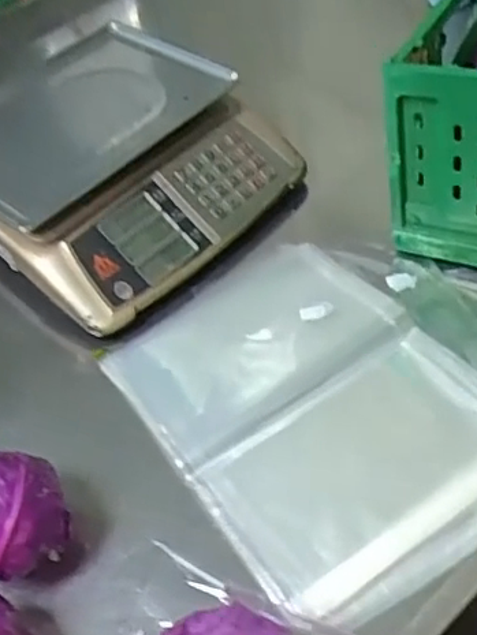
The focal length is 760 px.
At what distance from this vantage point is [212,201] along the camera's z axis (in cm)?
85.9

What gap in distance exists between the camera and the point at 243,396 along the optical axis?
0.728 m

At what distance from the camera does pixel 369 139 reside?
65.45 inches

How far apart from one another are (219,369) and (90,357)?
14.1 centimetres

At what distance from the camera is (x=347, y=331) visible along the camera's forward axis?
2.483 feet

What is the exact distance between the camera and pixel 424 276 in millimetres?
838

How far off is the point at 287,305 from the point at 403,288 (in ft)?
0.415

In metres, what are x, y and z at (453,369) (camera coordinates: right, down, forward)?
(0.203, 0.049, 0.723)

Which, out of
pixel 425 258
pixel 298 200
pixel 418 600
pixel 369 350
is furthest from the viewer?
pixel 298 200

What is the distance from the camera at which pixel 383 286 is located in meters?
0.792

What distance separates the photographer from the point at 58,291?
0.788 metres

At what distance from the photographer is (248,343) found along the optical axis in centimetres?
77.4

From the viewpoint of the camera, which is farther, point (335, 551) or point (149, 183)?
point (149, 183)

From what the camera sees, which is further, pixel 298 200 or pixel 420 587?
pixel 298 200

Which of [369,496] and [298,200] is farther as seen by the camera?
[298,200]

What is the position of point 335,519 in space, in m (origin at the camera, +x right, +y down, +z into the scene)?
(0.082, 0.170, 0.637)

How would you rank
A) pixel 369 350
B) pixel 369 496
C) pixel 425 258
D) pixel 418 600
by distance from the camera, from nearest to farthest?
pixel 418 600 < pixel 369 496 < pixel 369 350 < pixel 425 258

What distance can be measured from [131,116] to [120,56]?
0.094 meters

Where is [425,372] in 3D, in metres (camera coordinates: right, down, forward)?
(0.178, 0.052, 0.727)

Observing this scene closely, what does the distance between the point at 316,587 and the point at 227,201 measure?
44.9 cm

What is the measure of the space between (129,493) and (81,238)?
281mm

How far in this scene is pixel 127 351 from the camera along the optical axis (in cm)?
78.5

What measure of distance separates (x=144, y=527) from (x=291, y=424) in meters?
0.163
